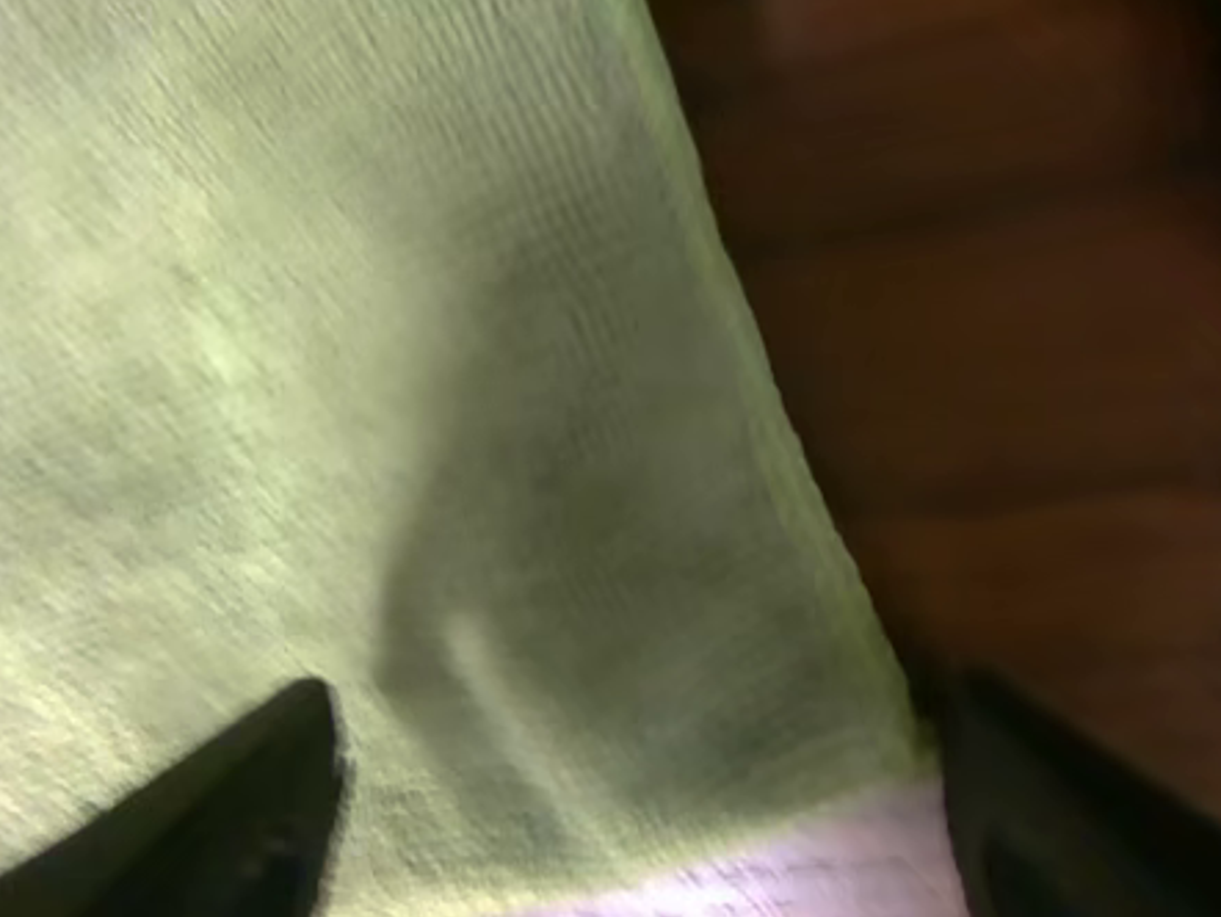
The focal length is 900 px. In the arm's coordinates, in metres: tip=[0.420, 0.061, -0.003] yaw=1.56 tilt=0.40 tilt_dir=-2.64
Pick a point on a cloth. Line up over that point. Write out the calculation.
Cloth: at (266, 396)
Going straight down, the gripper lands at: (645, 714)
Error right in the picture ≈ -0.047 m
Error up in the picture ≈ 0.036 m
Picture right, in the arm's axes = (cos(yaw), sin(yaw)) = (cos(1.56), sin(1.56)) = (0.011, 1.000)
Picture up, in the arm's axes = (-sin(yaw), cos(yaw)) = (-1.000, 0.011)
Move = error right × picture right + error up × picture up = -0.047 × (0.011, 1.000) + 0.036 × (-1.000, 0.011) = (-0.037, -0.047) m
Target = tip + move = (0.420, 0.061) + (-0.037, -0.047) = (0.383, 0.014) m
Distance to move = √((-0.037)² + (-0.047)²) = 0.060 m
Lined up already (within 0.02 m)? 0.060 ≥ 0.02, so no
